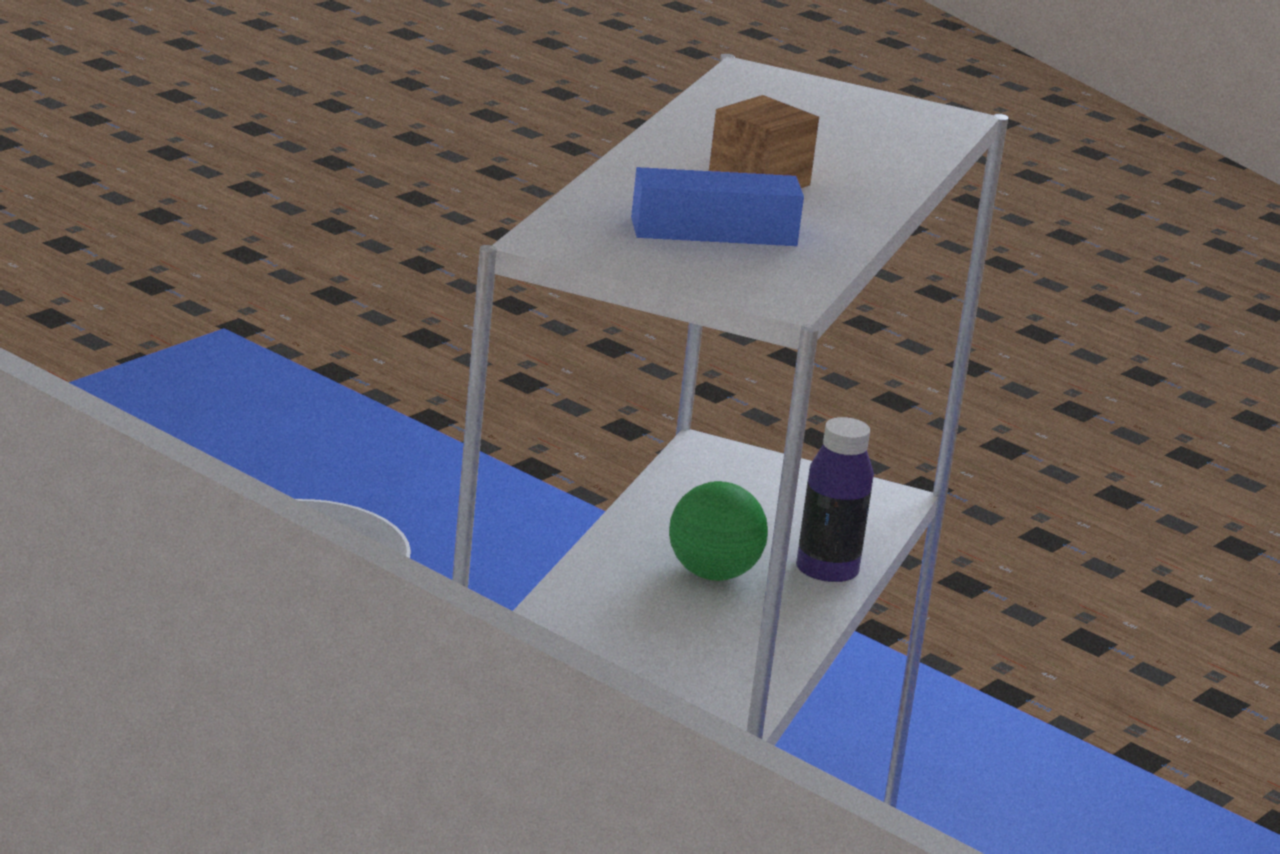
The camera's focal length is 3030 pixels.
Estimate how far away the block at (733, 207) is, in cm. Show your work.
Physical size ≈ 10.2 cm
Opposite edges: (633, 202), (801, 211)
Size in the image = √((801 - 633)² + (211 - 202)²) = 168 px
Distance = focal length · physical size / size in the image = 3030 · 10.2 / 168 = 184.0 cm
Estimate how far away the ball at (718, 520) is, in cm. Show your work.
Physical size ≈ 6.6 cm
Opposite edges: (718, 481), (718, 580)
Size in the image = 580 - 481 = 99 px
Distance = focal length · physical size / size in the image = 3030 · 6.6 / 99 = 202.0 cm
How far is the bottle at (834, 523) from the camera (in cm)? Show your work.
Physical size ≈ 11.3 cm
Opposite edges: (826, 580), (849, 418)
Size in the image = √((849 - 826)² + (580 - 418)²) = 164 px
Distance = focal length · physical size / size in the image = 3030 · 11.3 / 164 = 208.8 cm
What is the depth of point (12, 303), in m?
5.125
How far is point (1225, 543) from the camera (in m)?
4.774
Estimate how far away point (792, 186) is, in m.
1.821
